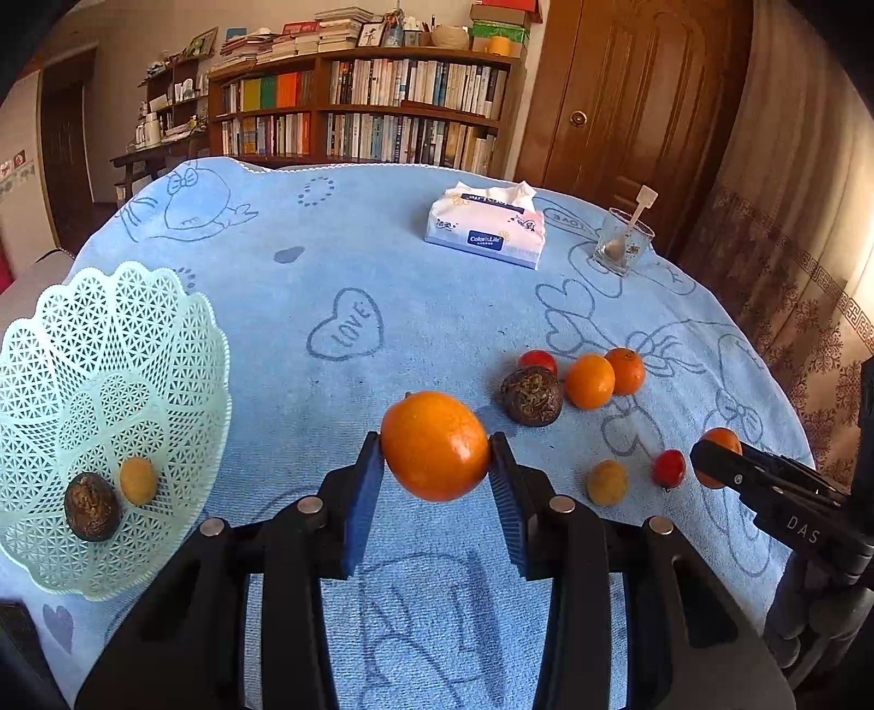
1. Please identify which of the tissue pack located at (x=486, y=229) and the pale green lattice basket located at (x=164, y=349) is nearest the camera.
pale green lattice basket
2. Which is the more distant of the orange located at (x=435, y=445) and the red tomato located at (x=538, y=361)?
red tomato
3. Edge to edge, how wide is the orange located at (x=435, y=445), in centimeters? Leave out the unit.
3.5
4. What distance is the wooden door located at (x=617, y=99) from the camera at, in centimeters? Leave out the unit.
87.7
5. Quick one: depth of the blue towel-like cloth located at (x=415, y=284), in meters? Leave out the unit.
0.298
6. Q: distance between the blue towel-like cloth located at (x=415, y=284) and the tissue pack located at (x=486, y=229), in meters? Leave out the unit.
0.103
